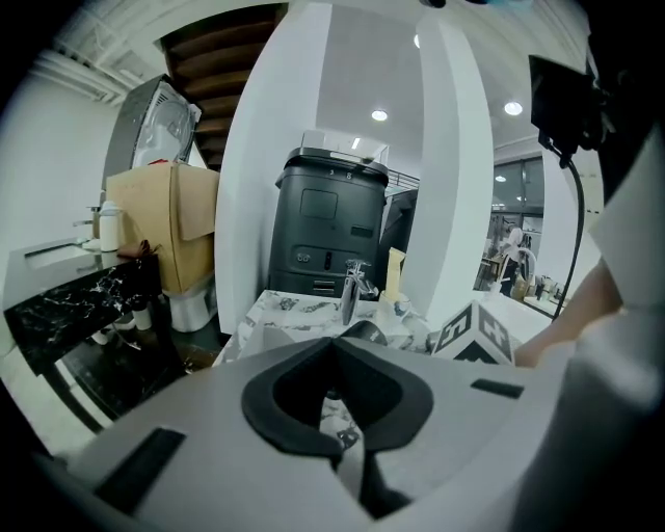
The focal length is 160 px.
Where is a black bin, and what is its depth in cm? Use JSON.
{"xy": [326, 229], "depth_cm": 69.2}
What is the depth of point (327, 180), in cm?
64.3
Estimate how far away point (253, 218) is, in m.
0.755
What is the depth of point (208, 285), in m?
0.878
